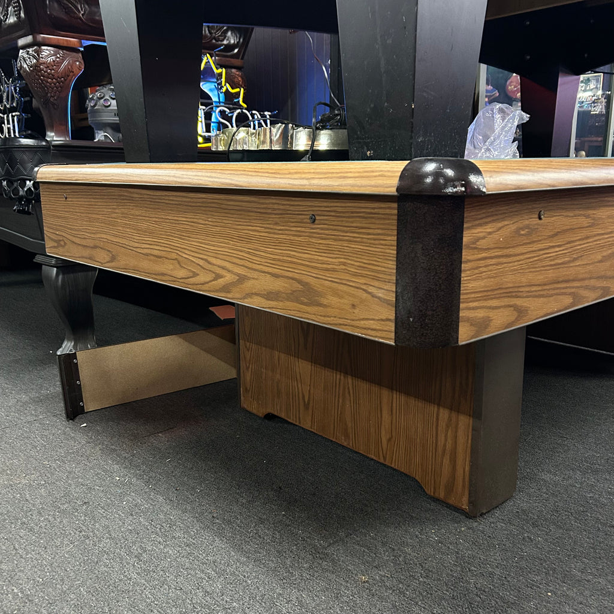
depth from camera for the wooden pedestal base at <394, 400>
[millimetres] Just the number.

1726

